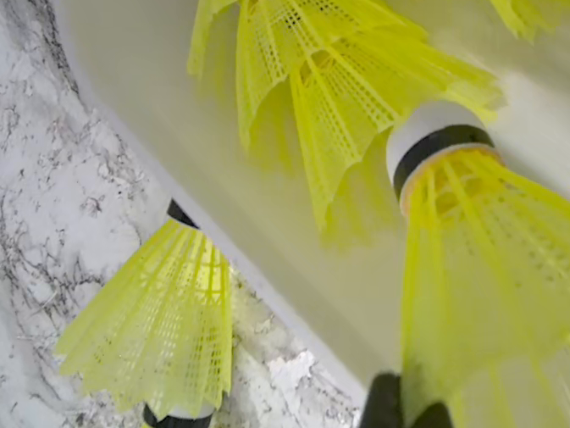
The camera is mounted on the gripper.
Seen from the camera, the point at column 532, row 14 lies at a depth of 15.1 centimetres.
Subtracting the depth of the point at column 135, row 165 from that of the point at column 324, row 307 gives -12.7 centimetres.
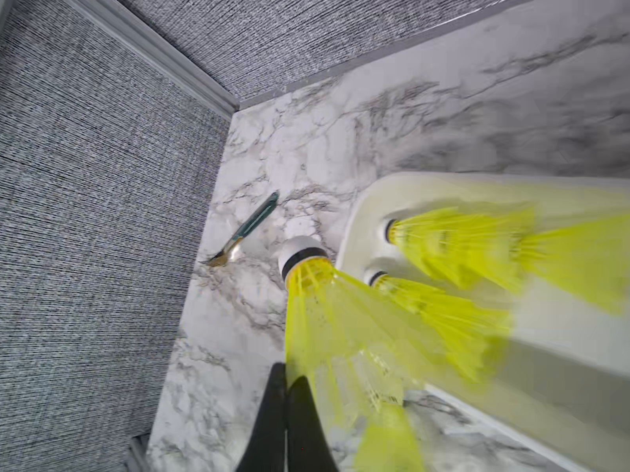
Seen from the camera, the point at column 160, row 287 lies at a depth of 55.2 centimetres.
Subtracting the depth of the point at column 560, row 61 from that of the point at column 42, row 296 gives 12.1 centimetres.
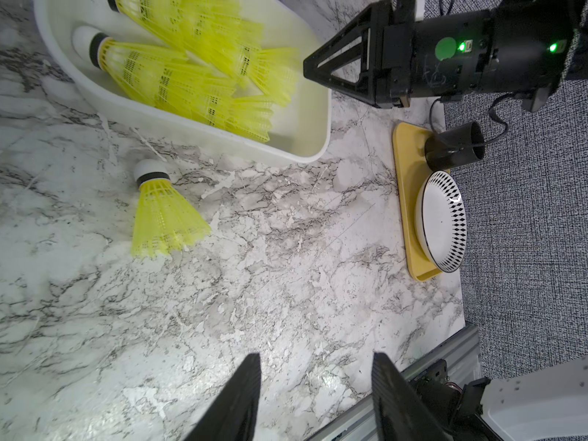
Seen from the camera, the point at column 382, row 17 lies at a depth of 18.7 centimetres.
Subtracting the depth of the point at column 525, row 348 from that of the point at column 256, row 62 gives -26.3 centimetres.
